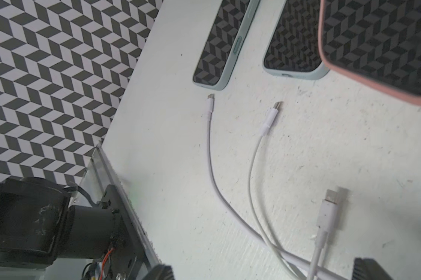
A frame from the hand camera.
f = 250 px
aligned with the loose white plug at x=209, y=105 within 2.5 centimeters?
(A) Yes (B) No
B
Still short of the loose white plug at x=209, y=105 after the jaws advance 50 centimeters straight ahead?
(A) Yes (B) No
B
